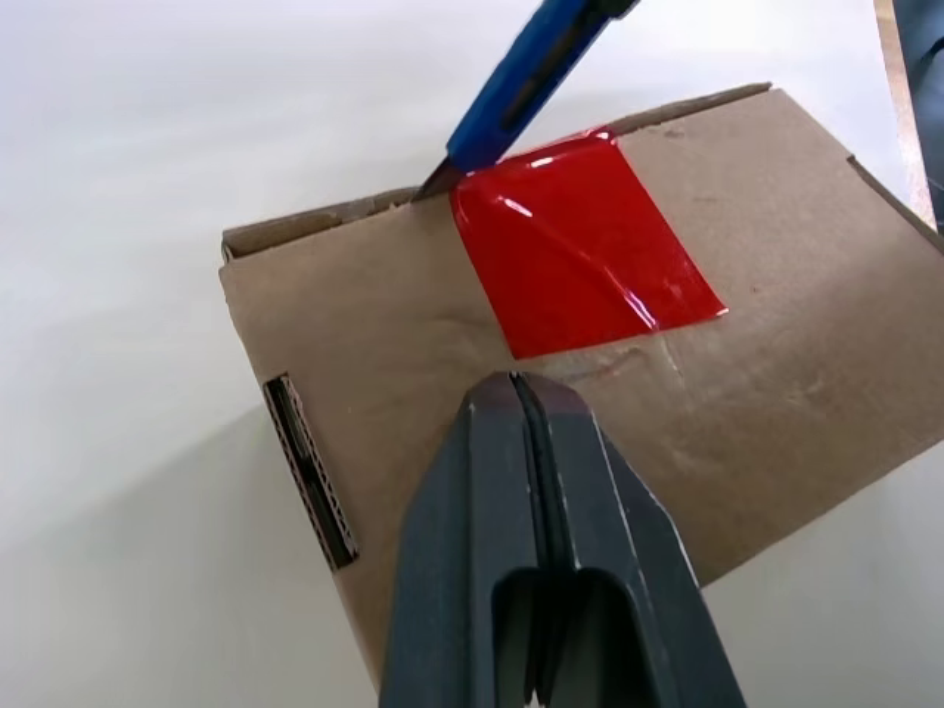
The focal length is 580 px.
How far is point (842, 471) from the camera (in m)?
0.104
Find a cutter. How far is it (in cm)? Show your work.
Location: (522, 83)
Edge pixels: (496, 69), (540, 108)
Apparent span = √((540 − 496)² + (108 − 69)²) = 59 px
Actual span ≈ 1.1 cm
Depth = focal length × actual span / apparent span = 580 × 1.1 / 59 = 10.8 cm
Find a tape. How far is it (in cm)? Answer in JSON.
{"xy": [583, 254], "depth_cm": 12.0}
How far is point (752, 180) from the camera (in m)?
0.136
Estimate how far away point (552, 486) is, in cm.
6.5
